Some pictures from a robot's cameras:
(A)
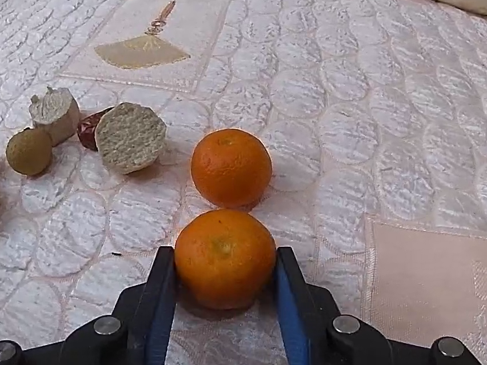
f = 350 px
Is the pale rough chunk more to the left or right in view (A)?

Left.

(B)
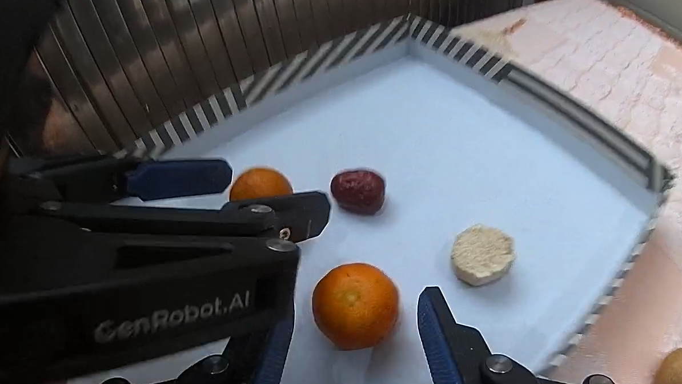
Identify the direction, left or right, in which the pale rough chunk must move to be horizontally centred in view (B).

Left.

